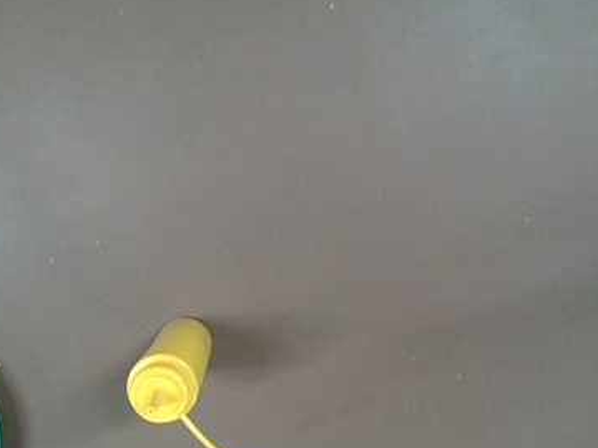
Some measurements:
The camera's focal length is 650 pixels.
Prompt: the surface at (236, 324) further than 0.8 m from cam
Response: no

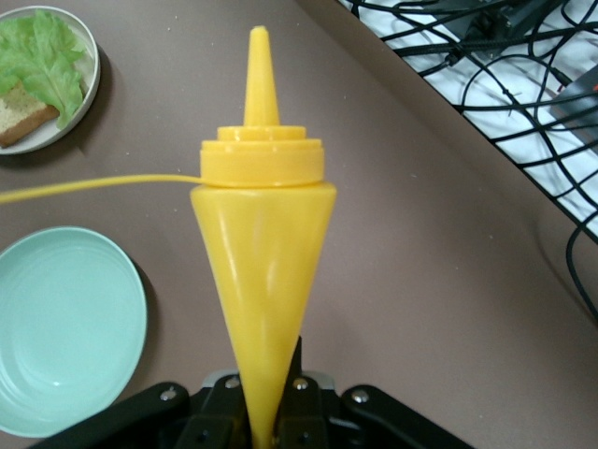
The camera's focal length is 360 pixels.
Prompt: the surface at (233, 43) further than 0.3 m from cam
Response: yes

